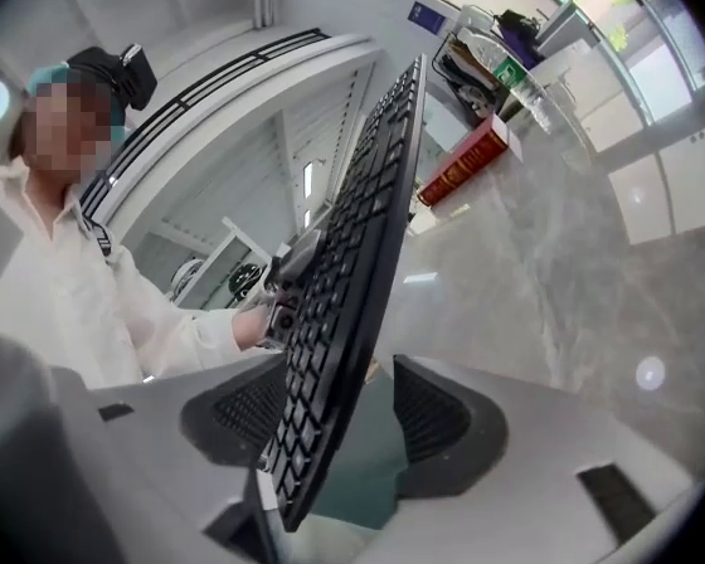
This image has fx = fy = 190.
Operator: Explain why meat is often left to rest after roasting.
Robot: Resting helps the meat hold on to its juices when it is cut.
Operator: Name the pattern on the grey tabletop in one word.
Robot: Marbled
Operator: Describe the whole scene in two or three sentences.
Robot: A black keyboard is held up between two dark gripper pads, seen through a wide-angle lens. A person in a white shirt and headgear is on the left, and a shiny grey table with a thick red book and a clear plastic bottle is on the right. The room is bright, with white walls and cabinets.
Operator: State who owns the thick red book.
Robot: Can't tell from the photo.
Operator: Along the viewing direction, how far away is the book at (467,160) (feet)? No need to be exact. Digits only.
Robot: 1
